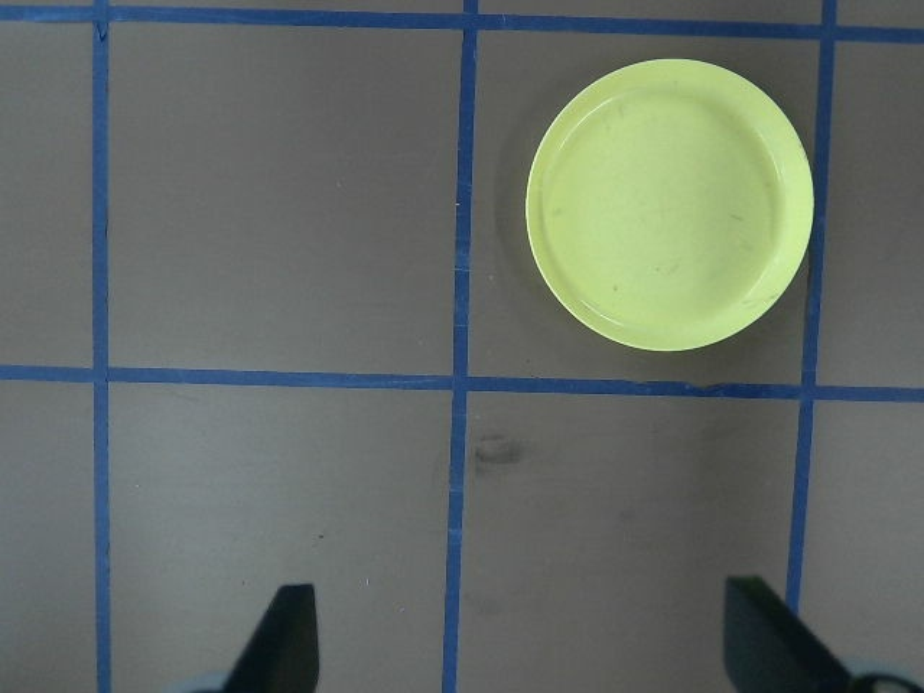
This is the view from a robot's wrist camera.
The breadth of the round bright yellow plastic plate seen at (669, 191) is about 18.2 cm.
In camera coordinates, the round bright yellow plastic plate seen at (669, 191) has a depth of 43.9 cm.
